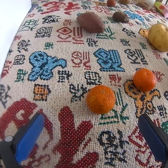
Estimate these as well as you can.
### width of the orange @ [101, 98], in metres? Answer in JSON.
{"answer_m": 0.032}

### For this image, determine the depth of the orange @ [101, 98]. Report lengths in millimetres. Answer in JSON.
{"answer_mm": 113}

